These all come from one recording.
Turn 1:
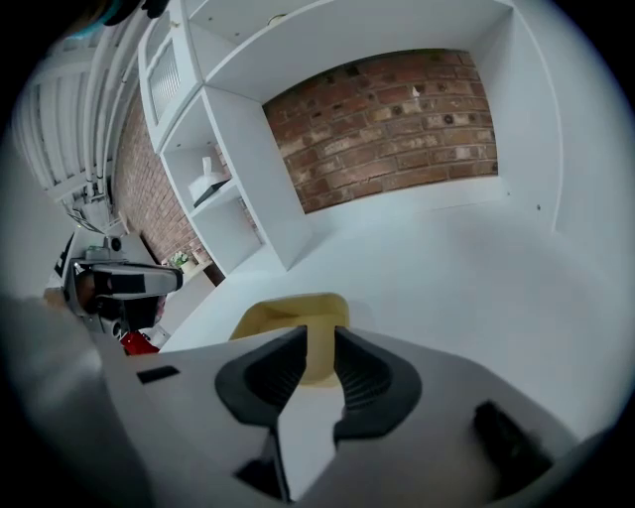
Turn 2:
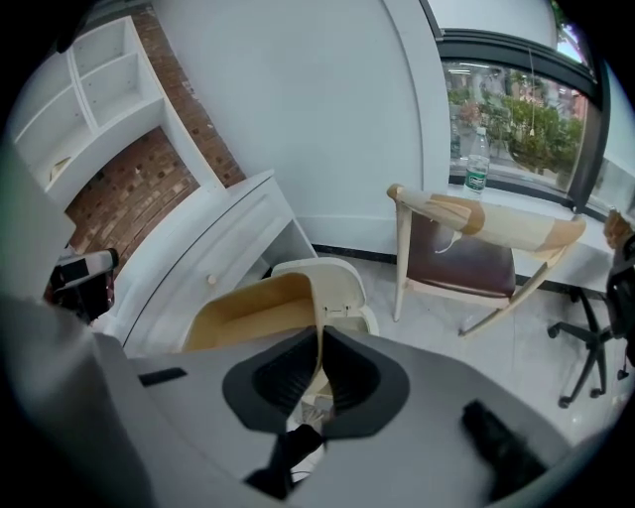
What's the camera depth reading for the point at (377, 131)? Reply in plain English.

Around 0.424m.

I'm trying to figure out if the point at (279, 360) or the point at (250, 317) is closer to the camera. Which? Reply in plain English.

The point at (279, 360) is nearer.

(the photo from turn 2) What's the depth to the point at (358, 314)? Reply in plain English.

0.391m, roughly.

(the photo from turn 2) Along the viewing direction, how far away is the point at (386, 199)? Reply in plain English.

0.610m.

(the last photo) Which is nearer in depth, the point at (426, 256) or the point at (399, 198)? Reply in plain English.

The closer one is the point at (399, 198).

